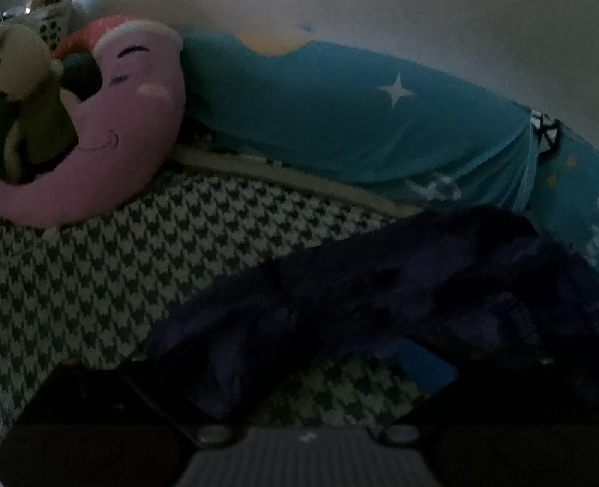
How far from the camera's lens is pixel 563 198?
0.312 meters

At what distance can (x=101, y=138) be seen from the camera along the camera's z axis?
27.8cm

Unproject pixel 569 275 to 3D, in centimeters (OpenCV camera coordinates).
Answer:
(29.4, 2.9, 25.7)

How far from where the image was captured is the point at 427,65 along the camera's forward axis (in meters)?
0.375

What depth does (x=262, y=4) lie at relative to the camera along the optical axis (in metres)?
0.388

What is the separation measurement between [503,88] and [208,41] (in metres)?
0.421

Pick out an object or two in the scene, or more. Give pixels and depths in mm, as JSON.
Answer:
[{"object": "houndstooth cover", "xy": [85, 277], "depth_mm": 259}, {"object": "garment", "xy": [407, 277], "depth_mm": 253}]

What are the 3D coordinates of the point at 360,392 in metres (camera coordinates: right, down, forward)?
(0.045, 0.110, 0.217)

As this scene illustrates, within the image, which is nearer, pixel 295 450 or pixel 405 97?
pixel 295 450

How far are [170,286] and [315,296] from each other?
0.434ft

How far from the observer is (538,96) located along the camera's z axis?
1.089 feet

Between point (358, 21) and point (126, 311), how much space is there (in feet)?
1.492

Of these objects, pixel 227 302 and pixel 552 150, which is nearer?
pixel 227 302

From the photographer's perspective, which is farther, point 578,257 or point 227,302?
point 578,257

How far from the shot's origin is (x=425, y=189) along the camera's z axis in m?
0.370

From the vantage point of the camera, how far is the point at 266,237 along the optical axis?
32.0 centimetres

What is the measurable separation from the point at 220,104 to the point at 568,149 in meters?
0.472

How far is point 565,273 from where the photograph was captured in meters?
0.258
